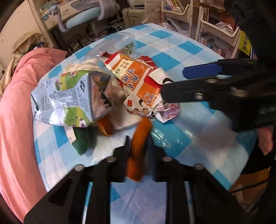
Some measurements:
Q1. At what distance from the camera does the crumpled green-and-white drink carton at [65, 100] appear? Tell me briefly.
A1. Maybe 4 in.

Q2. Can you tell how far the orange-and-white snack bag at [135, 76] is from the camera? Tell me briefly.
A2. Looks like 5 in.

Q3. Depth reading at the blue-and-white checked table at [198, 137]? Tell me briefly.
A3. Maybe 5 in.

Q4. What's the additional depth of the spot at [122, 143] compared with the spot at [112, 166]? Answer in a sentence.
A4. I'd say 2 in.

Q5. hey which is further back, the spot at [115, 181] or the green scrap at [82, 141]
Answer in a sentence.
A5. My answer is the green scrap at [82, 141].

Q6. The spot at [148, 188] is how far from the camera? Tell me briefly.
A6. Estimated at 4 in.

